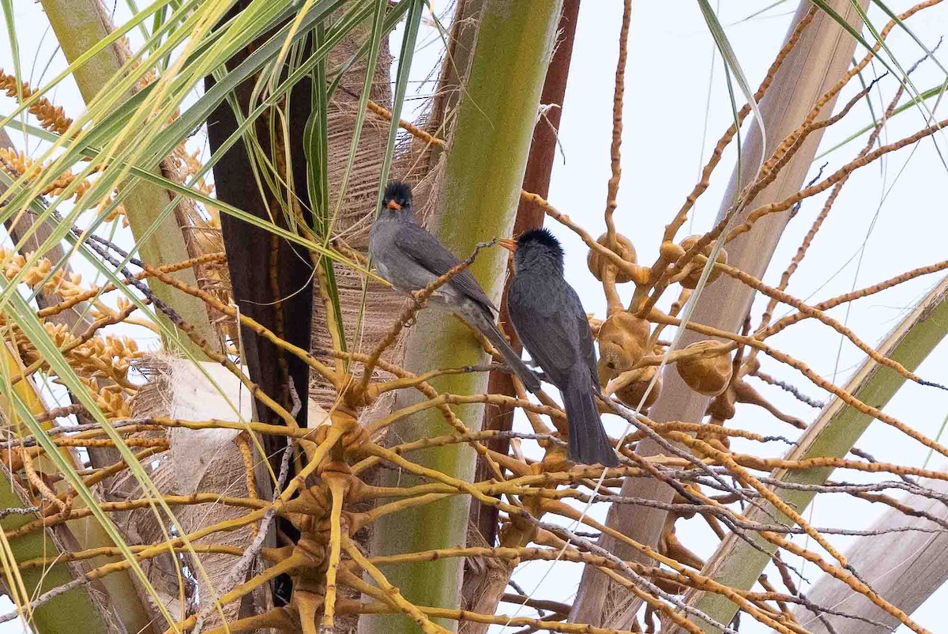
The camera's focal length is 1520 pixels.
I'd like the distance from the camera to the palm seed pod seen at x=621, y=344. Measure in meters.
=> 1.286 meters
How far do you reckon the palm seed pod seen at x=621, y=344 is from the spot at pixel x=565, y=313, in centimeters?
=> 24.9 centimeters
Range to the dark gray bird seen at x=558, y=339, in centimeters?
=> 149.1 centimeters
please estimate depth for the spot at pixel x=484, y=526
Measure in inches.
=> 55.6 inches
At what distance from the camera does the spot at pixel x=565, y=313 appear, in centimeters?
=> 153.2 centimeters
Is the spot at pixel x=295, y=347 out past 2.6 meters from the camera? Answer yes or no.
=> no
